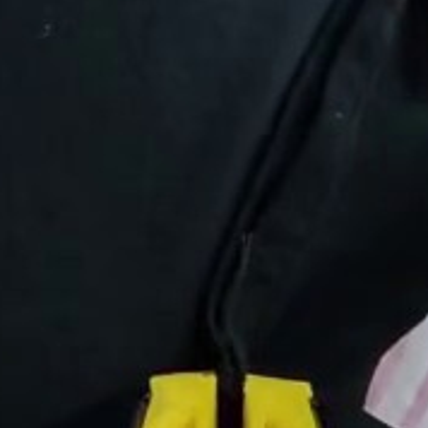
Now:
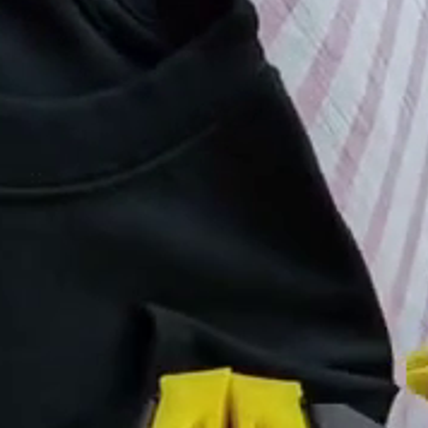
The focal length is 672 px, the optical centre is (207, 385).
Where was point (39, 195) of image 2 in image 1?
out of view
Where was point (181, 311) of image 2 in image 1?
out of view
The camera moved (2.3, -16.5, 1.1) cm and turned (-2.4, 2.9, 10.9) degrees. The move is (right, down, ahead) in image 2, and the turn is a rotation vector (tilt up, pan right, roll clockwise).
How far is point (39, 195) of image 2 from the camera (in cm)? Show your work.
Same point in image 1: out of view, so can't triangulate
Depth ≈ 14.8 cm
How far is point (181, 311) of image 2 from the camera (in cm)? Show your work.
Same point in image 1: out of view, so can't triangulate
Depth ≈ 18.9 cm
